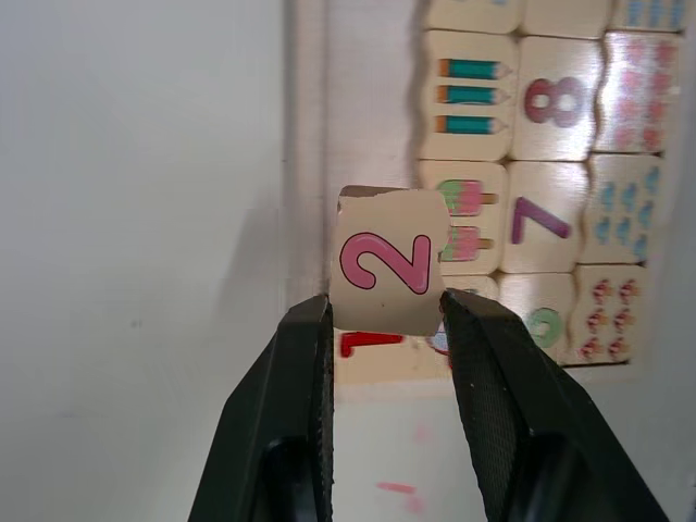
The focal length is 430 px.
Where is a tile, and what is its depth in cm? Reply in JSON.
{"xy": [559, 67], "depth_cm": 12.7}
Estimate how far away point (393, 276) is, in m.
0.098
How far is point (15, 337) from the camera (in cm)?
12.3
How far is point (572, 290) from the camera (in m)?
0.144
